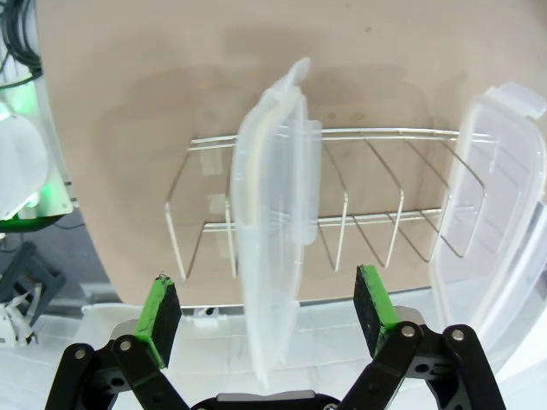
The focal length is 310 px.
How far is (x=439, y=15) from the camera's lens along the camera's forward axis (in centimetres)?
21.2

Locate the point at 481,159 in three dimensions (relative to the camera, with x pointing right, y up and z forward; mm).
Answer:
(163, 37, 207)

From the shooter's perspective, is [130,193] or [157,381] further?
[130,193]

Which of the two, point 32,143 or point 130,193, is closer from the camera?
point 130,193

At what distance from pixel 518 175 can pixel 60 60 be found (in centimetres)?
36.6

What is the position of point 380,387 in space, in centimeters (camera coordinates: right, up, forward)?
(2.8, -4.8, 7.0)

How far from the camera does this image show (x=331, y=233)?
320 millimetres

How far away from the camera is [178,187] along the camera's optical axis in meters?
0.29

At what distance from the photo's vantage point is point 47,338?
4.695 feet

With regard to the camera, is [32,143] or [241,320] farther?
[241,320]

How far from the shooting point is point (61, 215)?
461 millimetres

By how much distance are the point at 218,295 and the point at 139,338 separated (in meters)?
0.28

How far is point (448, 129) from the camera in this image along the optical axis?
268mm

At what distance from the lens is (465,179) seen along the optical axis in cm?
23.9

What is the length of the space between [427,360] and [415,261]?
0.29 meters

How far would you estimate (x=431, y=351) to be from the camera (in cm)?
8.6

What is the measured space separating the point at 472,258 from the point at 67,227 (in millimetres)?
1715
